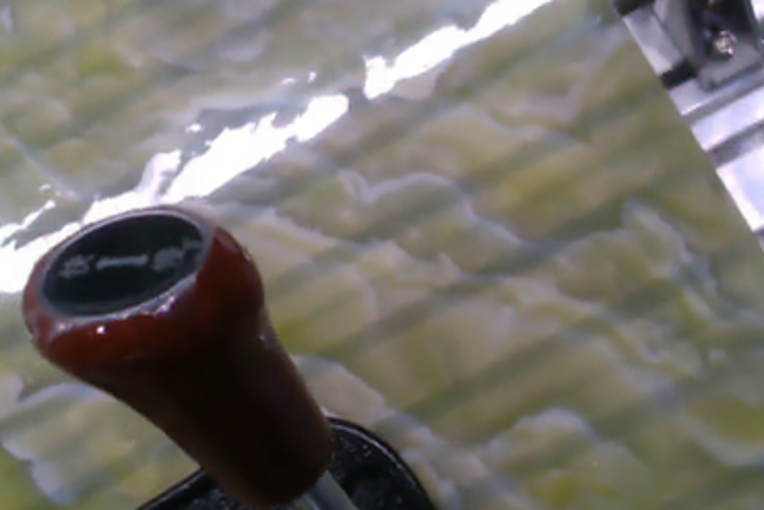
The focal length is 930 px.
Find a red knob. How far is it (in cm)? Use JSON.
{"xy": [143, 302], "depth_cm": 17.9}
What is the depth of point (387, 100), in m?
0.423
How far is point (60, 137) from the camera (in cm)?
45.0
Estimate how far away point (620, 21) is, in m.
0.410
